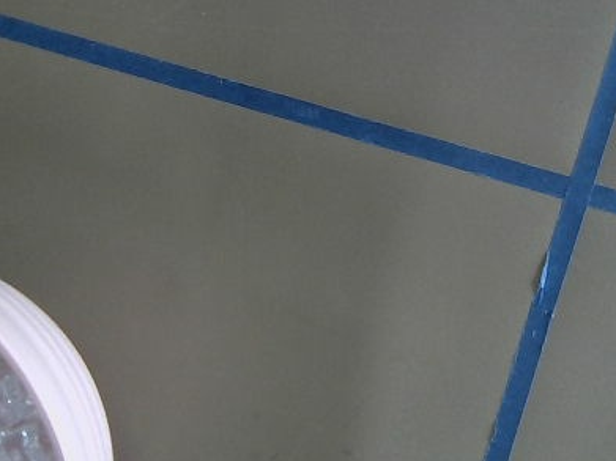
Q: Locate a bowl and estimate the distance from the camera (metres). Answer "null" if you can't see it.
A: (85, 425), 0.270 metres
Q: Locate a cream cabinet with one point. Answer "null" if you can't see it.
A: null
